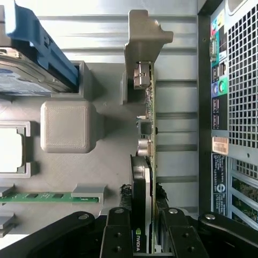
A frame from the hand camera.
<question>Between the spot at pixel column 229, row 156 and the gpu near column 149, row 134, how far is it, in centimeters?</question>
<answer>10.5</answer>
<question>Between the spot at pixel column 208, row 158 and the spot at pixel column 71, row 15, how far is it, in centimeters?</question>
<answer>23.9</answer>
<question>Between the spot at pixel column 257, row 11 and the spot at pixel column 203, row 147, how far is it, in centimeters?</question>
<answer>14.2</answer>
